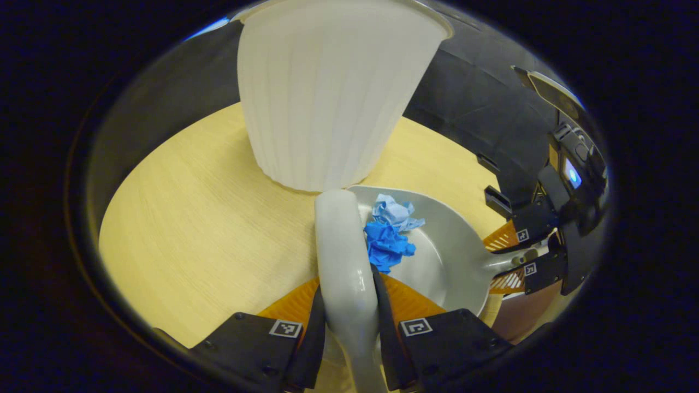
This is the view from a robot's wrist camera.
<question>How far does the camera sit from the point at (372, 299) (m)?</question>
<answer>About 0.092 m</answer>
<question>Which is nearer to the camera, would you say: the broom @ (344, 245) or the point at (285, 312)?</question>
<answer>The point at (285, 312)</answer>
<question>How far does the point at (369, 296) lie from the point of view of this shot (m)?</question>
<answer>About 0.093 m</answer>
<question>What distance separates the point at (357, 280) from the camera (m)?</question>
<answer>About 0.098 m</answer>
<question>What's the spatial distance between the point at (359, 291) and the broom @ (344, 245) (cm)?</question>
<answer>About 3.7 cm</answer>
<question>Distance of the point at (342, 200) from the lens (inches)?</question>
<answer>About 5.4 in</answer>
